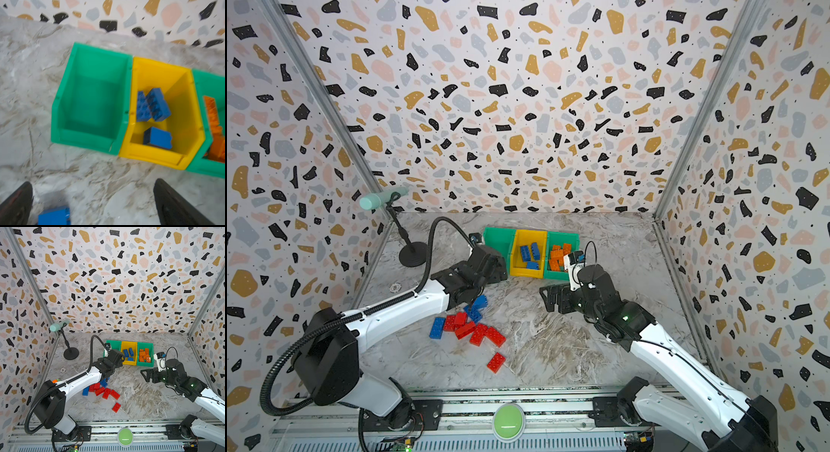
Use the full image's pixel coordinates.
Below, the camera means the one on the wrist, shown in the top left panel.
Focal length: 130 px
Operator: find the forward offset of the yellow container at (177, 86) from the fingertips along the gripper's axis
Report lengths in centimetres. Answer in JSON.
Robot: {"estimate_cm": 21.2}
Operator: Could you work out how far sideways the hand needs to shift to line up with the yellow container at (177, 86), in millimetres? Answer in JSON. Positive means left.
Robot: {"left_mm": -181}
